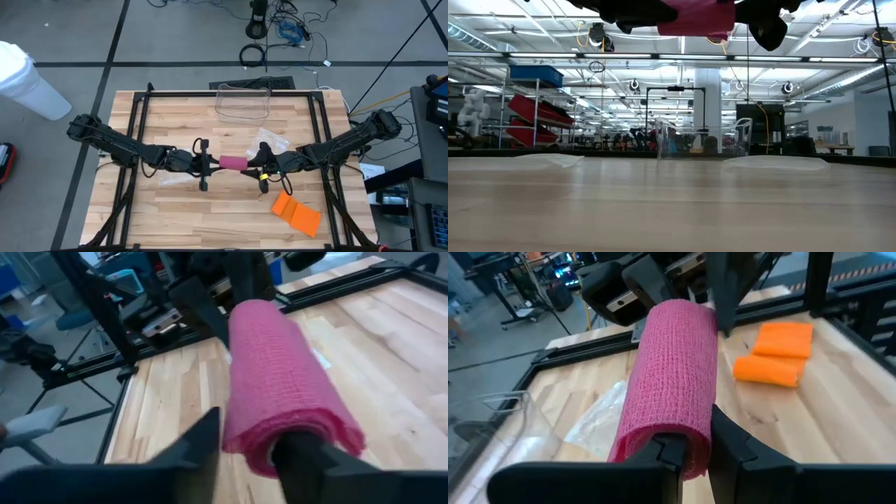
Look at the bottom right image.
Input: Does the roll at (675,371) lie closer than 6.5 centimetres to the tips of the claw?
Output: yes
